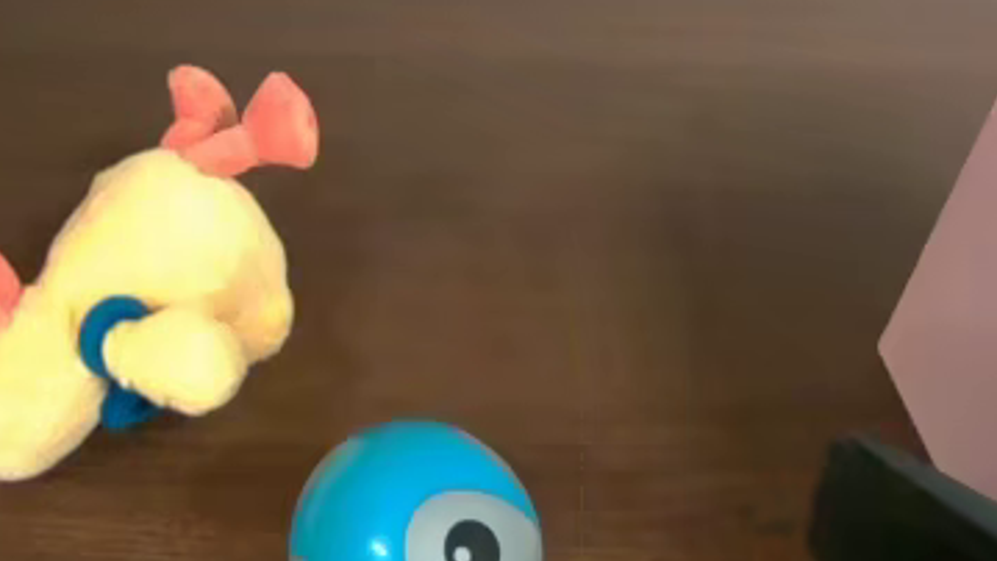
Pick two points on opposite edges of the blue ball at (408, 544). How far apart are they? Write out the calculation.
True size ≈ 5.5 cm
Endpoints: (290, 544), (540, 544)
Size in pixels = 540 - 290 = 250 px
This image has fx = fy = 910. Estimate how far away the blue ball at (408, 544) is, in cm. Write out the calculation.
Depth = focal length * true size / size in pixels = 910 * 5.5 / 250 = 20.0 cm
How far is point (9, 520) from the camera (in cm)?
25.0
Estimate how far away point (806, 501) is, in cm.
26.0
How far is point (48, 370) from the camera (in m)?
0.244
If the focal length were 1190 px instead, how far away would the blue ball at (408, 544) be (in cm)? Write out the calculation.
Depth = focal length * true size / size in pixels = 1190 * 5.5 / 250 = 26.2 cm
